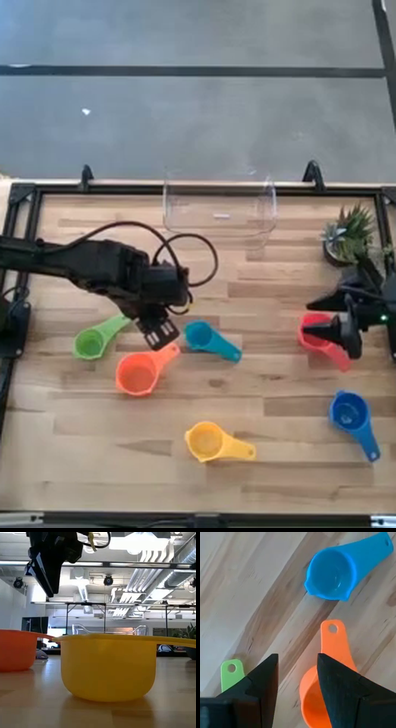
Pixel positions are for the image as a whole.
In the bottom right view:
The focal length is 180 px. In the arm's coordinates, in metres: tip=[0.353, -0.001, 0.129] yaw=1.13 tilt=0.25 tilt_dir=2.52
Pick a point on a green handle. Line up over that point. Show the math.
Green handle: pixel (231, 672)
Spot straight below the gripper: (286, 635)
Gap right in the picture ~ -0.074 m
Gap up in the picture ~ -0.047 m
Picture right, in the arm's axes = (cos(yaw), sin(yaw)) = (cos(1.13), sin(1.13)) = (0.427, 0.904)
Picture up, in the arm's axes = (-sin(yaw), cos(yaw)) = (-0.904, 0.427)
Move = gap right * picture right + gap up * picture up = -0.074 * (0.427, 0.904) + (-0.047) * (-0.904, 0.427) = (0.011, -0.087) m
Goal = tip + move = (0.353, -0.001) + (0.011, -0.087) = (0.364, -0.088) m
Length of the move = sqrt(0.011**2 + (-0.087)**2) = 0.088 m
Lined up already (within 0.02 m)? 0.088 >= 0.02, so no
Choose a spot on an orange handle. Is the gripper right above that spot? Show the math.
Orange handle: pixel (334, 642)
Spot straight below the gripper: (286, 635)
Gap right in the picture ~ 0.053 m
Gap up in the picture ~ -0.004 m
Picture right, in the arm's axes = (cos(yaw), sin(yaw)) = (cos(1.13), sin(1.13)) = (0.427, 0.904)
Picture up, in the arm's axes = (-sin(yaw), cos(yaw)) = (-0.904, 0.427)
Move = gap right * picture right + gap up * picture up = 0.053 * (0.427, 0.904) + (-0.004) * (-0.904, 0.427) = (0.026, 0.046) m
Goal = tip + move = (0.353, -0.001) + (0.026, 0.046) = (0.379, 0.045) m
Length of the move = sqrt(0.026**2 + 0.046**2) = 0.053 m
Lined up (within 0.02 m)? 0.053 >= 0.02, so no
